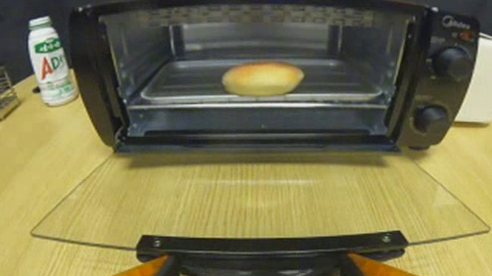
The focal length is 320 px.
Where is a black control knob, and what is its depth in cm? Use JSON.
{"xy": [454, 60], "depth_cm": 22.8}
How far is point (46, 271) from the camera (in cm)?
20.0
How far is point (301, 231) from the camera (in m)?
0.248
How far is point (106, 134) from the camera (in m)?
0.295
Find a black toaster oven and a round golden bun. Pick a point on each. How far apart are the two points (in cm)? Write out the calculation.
Black toaster oven: pixel (384, 53), depth: about 28.7 cm
Round golden bun: pixel (263, 77), depth: about 28.5 cm
Difference across the image: about 12.6 cm
Depth difference = 28.7 - 28.5 = 0.2 cm
Distance = sqrt(difference across the image^2 + depth difference^2) = sqrt(12.6^2 + 0.2^2) = 12.6 cm
